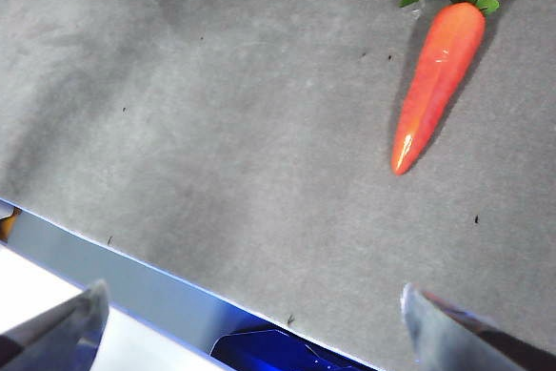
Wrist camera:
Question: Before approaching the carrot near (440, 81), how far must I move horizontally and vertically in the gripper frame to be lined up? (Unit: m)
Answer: You'd move 0.140 m right and 0.047 m up.

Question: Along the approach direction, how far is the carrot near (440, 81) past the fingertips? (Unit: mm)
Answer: It's 229 mm.

